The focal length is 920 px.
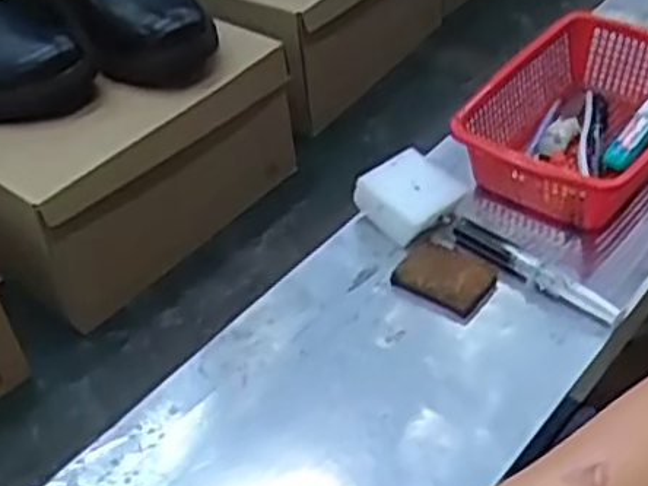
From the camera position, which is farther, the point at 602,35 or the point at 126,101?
the point at 602,35

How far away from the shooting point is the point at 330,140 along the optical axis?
2.869 ft

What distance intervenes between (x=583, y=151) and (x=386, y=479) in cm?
34.7

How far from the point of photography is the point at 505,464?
0.59m

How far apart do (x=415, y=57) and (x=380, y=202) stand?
29.9 cm

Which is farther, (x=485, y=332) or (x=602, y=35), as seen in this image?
(x=602, y=35)

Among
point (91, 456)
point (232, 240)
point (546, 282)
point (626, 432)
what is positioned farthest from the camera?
point (232, 240)

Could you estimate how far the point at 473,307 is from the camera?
2.194 feet

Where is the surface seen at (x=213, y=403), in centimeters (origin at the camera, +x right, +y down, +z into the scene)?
(-7.5, 10.9, 62.9)

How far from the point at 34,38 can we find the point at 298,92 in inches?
8.98

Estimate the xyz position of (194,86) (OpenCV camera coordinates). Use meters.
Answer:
(-0.101, -0.122, 0.725)

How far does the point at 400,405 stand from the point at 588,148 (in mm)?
302

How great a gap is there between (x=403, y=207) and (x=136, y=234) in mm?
209

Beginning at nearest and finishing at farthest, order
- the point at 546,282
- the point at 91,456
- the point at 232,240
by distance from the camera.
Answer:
1. the point at 91,456
2. the point at 546,282
3. the point at 232,240

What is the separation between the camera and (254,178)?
0.81m

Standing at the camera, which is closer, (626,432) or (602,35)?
(626,432)

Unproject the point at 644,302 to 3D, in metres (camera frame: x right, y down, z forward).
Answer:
(0.237, 0.044, 0.678)

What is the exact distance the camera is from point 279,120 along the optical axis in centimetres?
80.5

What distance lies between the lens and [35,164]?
651 millimetres

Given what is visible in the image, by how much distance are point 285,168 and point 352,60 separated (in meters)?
0.13

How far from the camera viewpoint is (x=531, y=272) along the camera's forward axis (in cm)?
68.0

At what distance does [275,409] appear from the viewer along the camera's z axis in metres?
0.63

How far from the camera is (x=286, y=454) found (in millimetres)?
602
